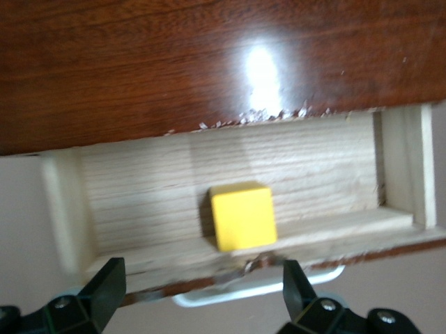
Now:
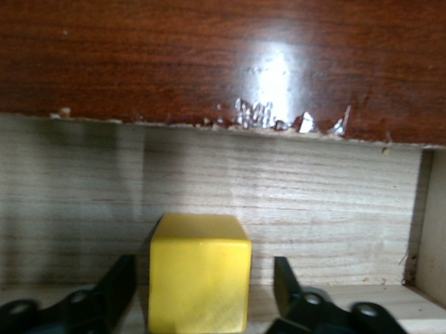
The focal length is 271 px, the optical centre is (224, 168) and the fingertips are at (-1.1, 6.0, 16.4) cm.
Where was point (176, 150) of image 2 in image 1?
[210, 144]
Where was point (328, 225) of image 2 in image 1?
[319, 175]
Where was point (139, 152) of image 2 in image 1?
[187, 150]
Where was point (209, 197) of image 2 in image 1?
[237, 171]
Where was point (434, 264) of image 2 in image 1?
[394, 186]
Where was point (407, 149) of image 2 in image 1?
[362, 114]
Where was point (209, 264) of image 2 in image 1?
[248, 205]
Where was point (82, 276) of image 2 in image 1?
[166, 237]
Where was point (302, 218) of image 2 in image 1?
[300, 173]
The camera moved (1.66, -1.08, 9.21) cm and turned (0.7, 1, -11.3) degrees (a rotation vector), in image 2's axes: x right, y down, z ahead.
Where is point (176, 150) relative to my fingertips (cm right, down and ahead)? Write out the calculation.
In image 1: (210, 144)
Lens distortion: small
With the camera's turn undone = (210, 144) rotated by (-0.7, -1, 11.3) degrees = (210, 145)
Shift in x = 210 - 176 = 34 px
Pixels from centre = 210 - 224 = -14 px
Depth = (focal length · move right - pixels from centre · move ahead) / shift = (271 · 1.66 - (-14) · 9.21) / 34 = (449.86 - (-128.94)) / 34 = 578.8 / 34 = 17.0 cm
Right of the camera = (x - centre x) · depth / focal length = (176 - 224) · 17.0 / 271 = -3.0 cm
Down from the camera = (y - centre y) · depth / focal length = (150 - 168) · 17.0 / 271 = -1.1 cm
From the fingertips = (right, down, depth) - fingertips = (-3.0, -1.1, 17.0) - (-1.1, 6.0, 16.4) = (-1.9, -7.1, 0.6) cm
Between the fingers? no
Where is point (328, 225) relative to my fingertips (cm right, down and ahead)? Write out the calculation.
In image 1: (319, 175)
Lens distortion: small
With the camera's turn undone = (319, 175) rotated by (-0.7, -1, 11.3) degrees = (310, 196)
Shift in y = 196 - 225 = -29 px
Pixels from centre = 196 - 168 = 28 px
Depth = (focal length · move down - pixels from centre · move ahead) / shift = (271 · (-1.08) - 28 · 9.21) / (-29) = (-292.68 - 257.88) / (-29) = -550.56 / (-29) = 19.0 cm
Right of the camera = (x - centre x) · depth / focal length = (328 - 224) · 19.0 / 271 = 7.3 cm
Down from the camera = (y - centre y) · depth / focal length = (225 - 168) · 19.0 / 271 = 4.0 cm
From the fingertips = (right, down, depth) - fingertips = (7.3, 4.0, 19.0) - (-1.1, 6.0, 16.4) = (8.4, -2.0, 2.6) cm
Between the fingers? no
